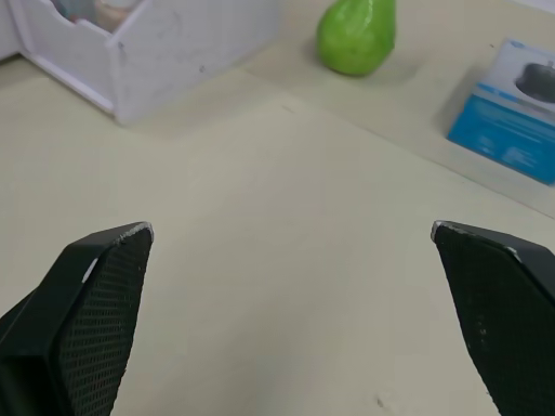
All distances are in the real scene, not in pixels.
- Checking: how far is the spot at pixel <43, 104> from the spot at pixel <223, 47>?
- 14.8 centimeters
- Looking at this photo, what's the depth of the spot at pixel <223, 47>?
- 35.0 centimeters
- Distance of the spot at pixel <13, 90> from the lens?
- 31.8 centimeters
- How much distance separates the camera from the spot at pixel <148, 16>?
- 26.8 centimeters
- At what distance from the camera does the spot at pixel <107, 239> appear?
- 7.6 centimeters
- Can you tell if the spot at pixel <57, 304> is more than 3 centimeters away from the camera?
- yes
